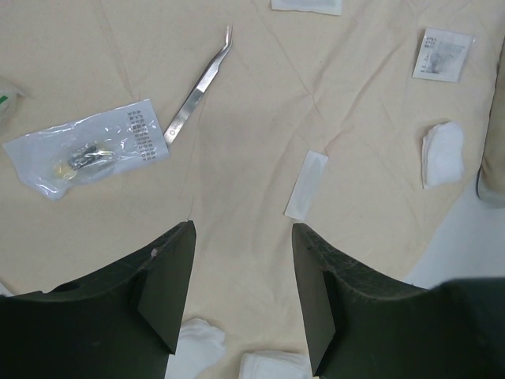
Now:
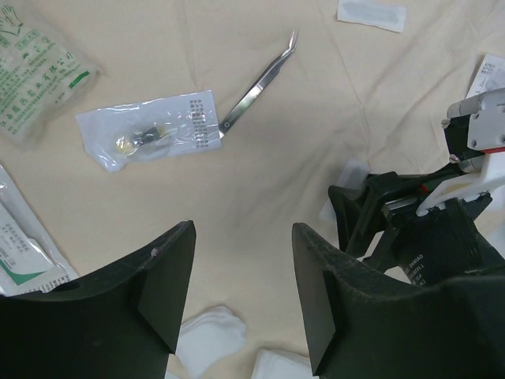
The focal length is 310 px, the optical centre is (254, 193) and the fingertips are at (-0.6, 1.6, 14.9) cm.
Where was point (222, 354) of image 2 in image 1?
[204, 365]
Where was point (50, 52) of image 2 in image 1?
out of view
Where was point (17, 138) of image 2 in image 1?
out of view
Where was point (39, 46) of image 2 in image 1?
out of view
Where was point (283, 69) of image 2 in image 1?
[223, 66]
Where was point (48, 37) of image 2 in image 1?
out of view
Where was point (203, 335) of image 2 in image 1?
[181, 350]
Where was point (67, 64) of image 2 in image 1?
out of view
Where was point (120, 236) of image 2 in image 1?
[75, 264]
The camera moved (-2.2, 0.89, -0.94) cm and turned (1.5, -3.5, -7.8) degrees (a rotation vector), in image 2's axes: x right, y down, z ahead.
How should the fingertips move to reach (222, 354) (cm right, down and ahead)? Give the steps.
Match in image 1: (204, 365)
Lens distortion: small
Corrected for the turn = (204, 365) rotated by (-1.5, 3.5, 7.8) degrees = (199, 367)
Parallax in x = 199 − 222 = -23 px
Pixels from centre = 199 − 254 = -55 px
Depth = (focal length × move right − pixels from centre × move ahead) / parallax = (310 × (-2.2) − (-55) × (-0.94)) / (-23) = (-682 − 51.7) / (-23) = -733.7 / (-23) = 31.9 cm
Right of the camera = (x − centre x) × depth / focal length = (222 − 254) × 31.9 / 310 = -3.3 cm
Down from the camera = (y − centre y) × depth / focal length = (354 − 193) × 31.9 / 310 = 16.6 cm
From the fingertips = (right, down, depth) − fingertips = (-3.3, 16.6, 31.9) − (-0.6, 1.6, 14.9) = (-2.7, 15.0, 17.0) cm
Between the fingers? no
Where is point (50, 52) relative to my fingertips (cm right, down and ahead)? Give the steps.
Match in image 1: out of view, so can't triangulate
Estimated depth ≈ 21.6 cm
Right of the camera ≈ -14.5 cm
Down from the camera ≈ -10.0 cm
From the fingertips = (right, down, depth) − fingertips = (-14.5, -10.0, 21.6) − (-0.6, 1.6, 14.9) = (-13.9, -11.6, 6.7) cm
Between the fingers? no
